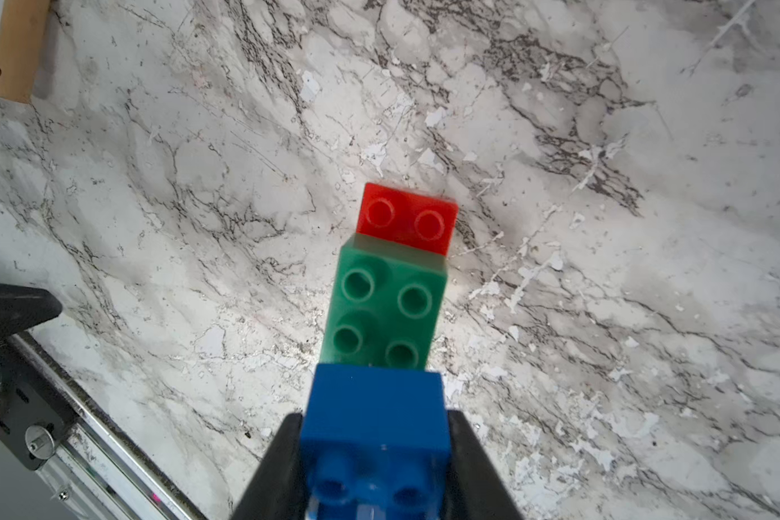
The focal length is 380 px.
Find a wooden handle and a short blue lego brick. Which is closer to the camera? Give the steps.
Wooden handle: pixel (25, 11), depth ≈ 25.9 cm
Short blue lego brick: pixel (373, 430), depth ≈ 8.3 cm
Compare the depths: 8.3 < 25.9
Closer to the camera: short blue lego brick
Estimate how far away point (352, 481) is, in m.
0.079
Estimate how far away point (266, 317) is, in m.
0.273
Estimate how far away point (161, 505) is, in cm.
31.7
